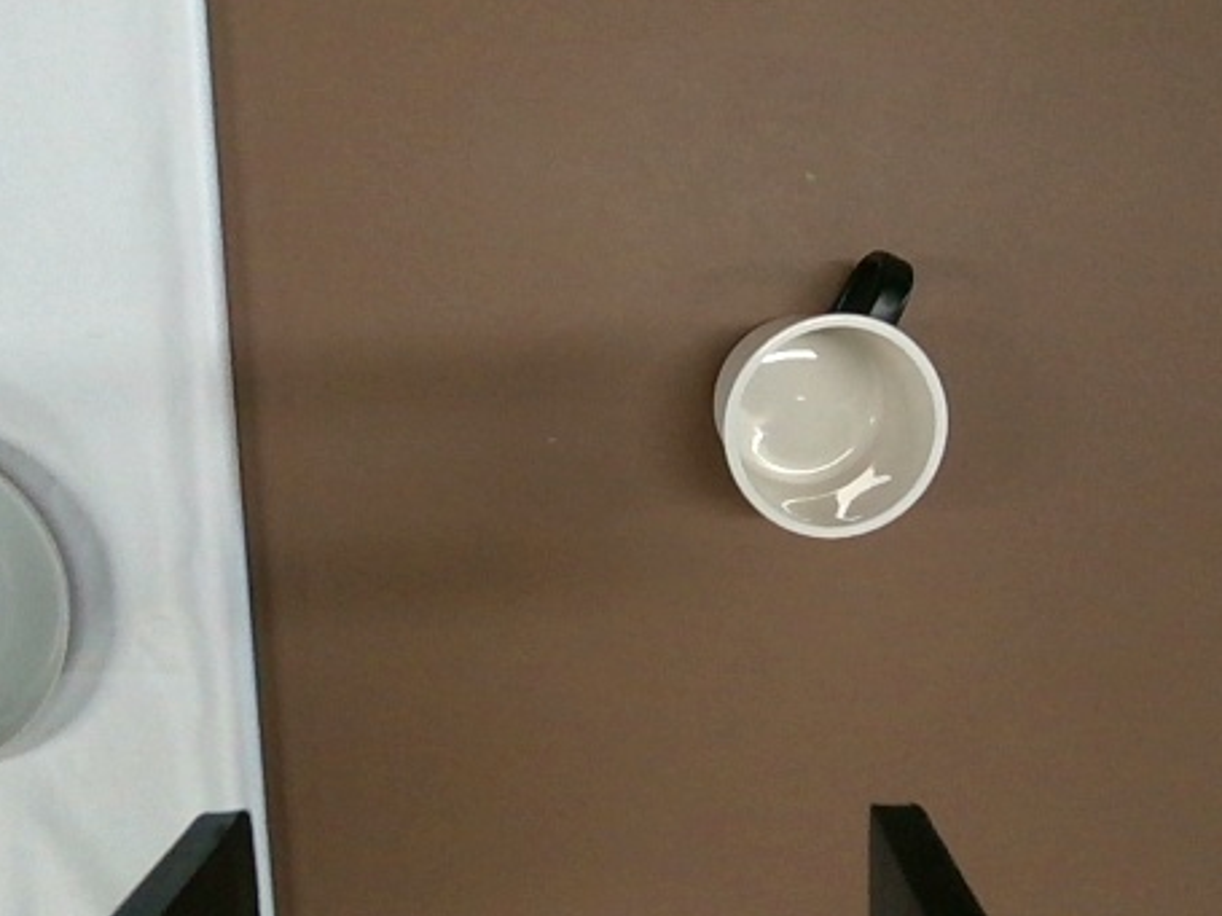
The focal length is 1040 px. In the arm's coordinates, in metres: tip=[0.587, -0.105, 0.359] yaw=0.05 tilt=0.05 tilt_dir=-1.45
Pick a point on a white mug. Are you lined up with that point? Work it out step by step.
White mug: pixel (833, 425)
Going straight down, the gripper lands at: (600, 448)
Gap right in the picture ≈ 0.116 m
Gap up in the picture ≈ 0.009 m
Picture right, in the arm's axes = (cos(yaw), sin(yaw)) = (cos(0.05), sin(0.05)) = (0.999, 0.050)
Picture up, in the arm's axes = (-sin(yaw), cos(yaw)) = (-0.050, 0.999)
Move = gap right * picture right + gap up * picture up = 0.116 * (0.999, 0.050) + 0.009 * (-0.050, 0.999) = (0.115, 0.015) m
New position = tip + move = (0.587, -0.105) + (0.115, 0.015) = (0.702, -0.090) m
Distance to move = sqrt(0.115^2 + 0.015^2) = 0.116 m
Lined up (within 0.02 m)? 0.116 >= 0.02, so no
